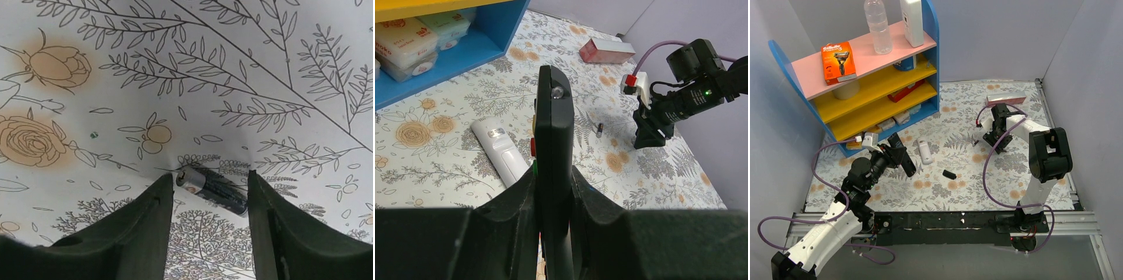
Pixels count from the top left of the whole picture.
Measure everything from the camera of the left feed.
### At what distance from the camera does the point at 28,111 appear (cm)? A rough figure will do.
12 cm

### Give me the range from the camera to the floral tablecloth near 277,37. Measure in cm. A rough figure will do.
11 cm

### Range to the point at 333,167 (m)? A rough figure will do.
0.15 m

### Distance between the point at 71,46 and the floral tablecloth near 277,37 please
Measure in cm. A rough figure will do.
7 cm

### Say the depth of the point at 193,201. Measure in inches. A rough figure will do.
6 in

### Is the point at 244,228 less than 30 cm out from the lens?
yes

